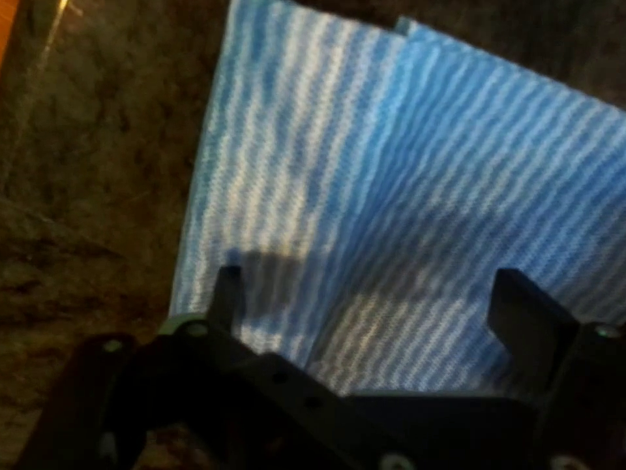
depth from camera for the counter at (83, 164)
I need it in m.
That's 0.161 m.
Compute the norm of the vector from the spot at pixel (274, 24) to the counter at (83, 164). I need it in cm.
They're about 8.3 cm apart.
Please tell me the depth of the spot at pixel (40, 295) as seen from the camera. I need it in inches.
7.3 in, roughly.
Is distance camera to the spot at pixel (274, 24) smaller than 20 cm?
yes
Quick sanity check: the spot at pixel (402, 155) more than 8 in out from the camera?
no
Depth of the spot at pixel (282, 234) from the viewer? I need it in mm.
154 mm, roughly.
